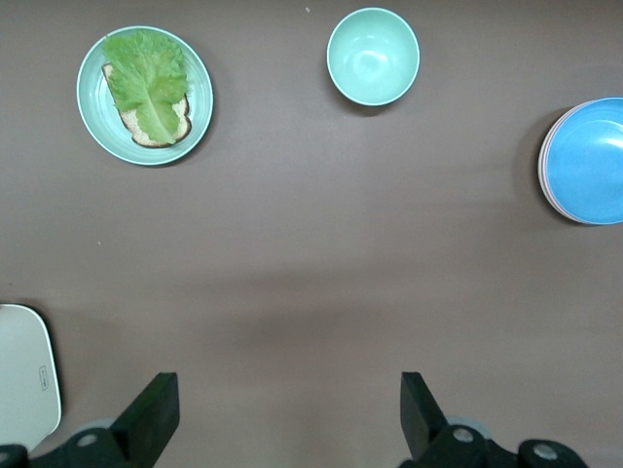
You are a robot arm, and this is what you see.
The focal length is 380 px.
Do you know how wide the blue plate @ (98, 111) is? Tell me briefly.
About 204 mm, judging by the image.

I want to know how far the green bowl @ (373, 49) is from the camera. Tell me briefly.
I'd estimate 572 mm.

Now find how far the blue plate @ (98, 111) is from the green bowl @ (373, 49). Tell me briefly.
428 mm

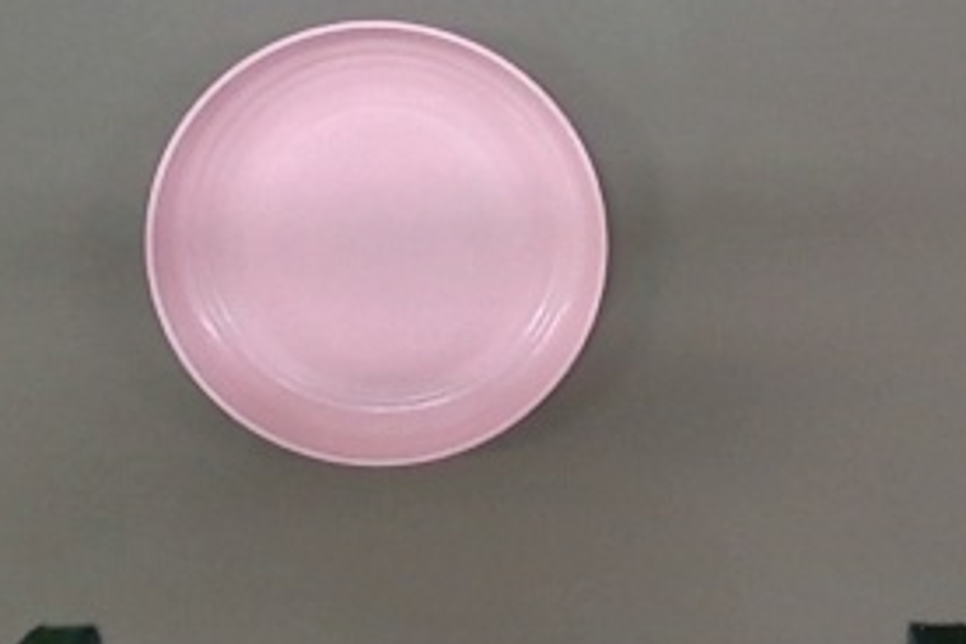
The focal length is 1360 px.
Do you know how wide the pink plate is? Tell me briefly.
About 196 mm, judging by the image.

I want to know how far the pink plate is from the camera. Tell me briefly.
I'd estimate 607 mm.

